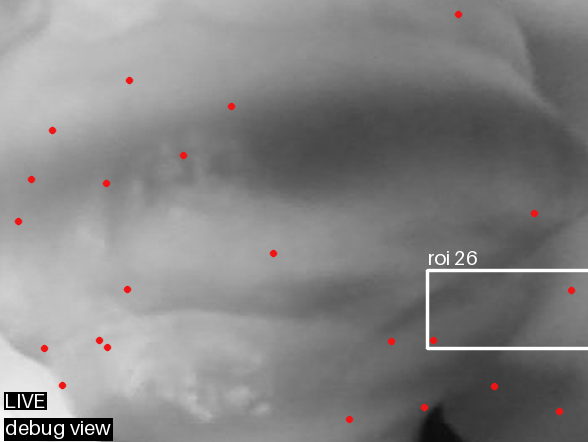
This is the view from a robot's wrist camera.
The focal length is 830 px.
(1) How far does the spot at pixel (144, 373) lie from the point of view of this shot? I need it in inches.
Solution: 3.1 inches.
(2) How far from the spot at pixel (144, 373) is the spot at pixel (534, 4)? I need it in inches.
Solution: 3.6 inches.
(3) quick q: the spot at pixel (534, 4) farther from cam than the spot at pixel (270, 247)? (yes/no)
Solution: Yes.
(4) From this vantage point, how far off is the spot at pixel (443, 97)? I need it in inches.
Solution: 3.3 inches.
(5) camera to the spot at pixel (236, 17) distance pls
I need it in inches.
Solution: 3.3 inches.
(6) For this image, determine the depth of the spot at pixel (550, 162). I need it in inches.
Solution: 3.4 inches.
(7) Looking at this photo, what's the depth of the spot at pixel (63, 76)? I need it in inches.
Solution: 3.3 inches.
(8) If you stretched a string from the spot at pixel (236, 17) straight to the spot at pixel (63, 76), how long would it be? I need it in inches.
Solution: 0.7 inches.
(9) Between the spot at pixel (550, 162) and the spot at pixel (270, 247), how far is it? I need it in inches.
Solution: 1.2 inches.
